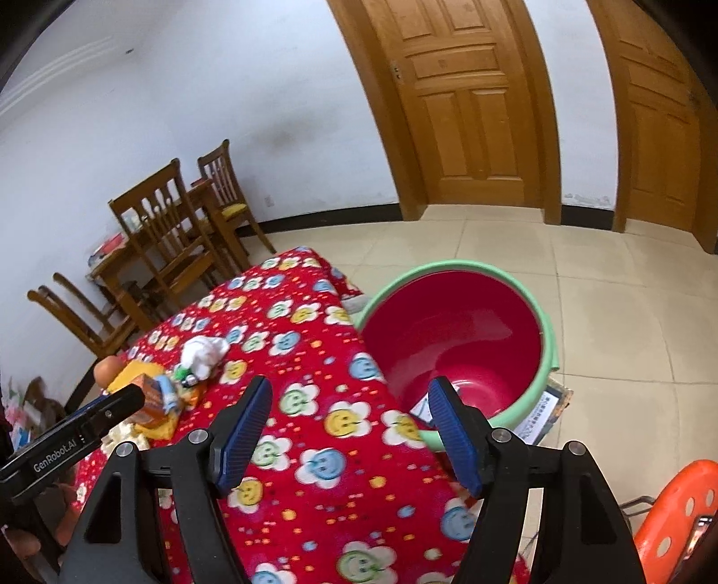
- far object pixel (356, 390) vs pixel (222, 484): Pixel (356, 390)
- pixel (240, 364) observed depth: 312 millimeters
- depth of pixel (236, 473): 69 millimeters
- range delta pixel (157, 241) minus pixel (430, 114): -282 millimeters
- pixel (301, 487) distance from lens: 179 millimeters
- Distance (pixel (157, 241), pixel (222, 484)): 1365 millimeters
